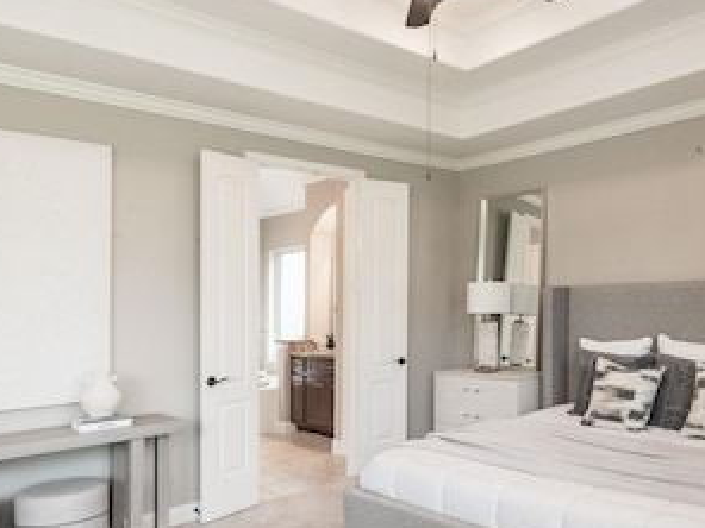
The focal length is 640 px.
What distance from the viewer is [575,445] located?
9.91 feet

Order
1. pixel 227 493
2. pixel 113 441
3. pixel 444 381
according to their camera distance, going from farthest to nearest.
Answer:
pixel 444 381, pixel 227 493, pixel 113 441

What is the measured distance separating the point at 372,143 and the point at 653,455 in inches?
126

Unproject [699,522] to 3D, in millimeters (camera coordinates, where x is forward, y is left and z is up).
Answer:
(2007, -1179, -877)

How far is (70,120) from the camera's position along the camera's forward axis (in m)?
3.86

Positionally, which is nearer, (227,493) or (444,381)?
(227,493)

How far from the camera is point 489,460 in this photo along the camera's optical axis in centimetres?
289

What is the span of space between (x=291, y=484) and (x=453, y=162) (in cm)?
302

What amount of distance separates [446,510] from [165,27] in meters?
2.86

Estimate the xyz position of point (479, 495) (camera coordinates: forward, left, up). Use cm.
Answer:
(262, -55, -99)

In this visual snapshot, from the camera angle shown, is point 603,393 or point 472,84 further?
point 472,84

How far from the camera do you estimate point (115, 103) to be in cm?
400

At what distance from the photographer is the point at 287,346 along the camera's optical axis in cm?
708

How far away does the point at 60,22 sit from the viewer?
3282 mm

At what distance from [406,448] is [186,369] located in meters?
1.67

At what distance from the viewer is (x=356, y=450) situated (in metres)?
4.94

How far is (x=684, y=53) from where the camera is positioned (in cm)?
353

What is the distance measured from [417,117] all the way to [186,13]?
177 cm

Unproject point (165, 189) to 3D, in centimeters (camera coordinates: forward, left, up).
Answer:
(416, 113, 46)

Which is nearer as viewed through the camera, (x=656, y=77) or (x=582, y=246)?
(x=656, y=77)

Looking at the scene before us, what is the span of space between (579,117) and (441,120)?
3.41 ft

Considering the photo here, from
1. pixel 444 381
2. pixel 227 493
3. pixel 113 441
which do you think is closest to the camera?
pixel 113 441

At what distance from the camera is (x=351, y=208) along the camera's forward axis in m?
5.08
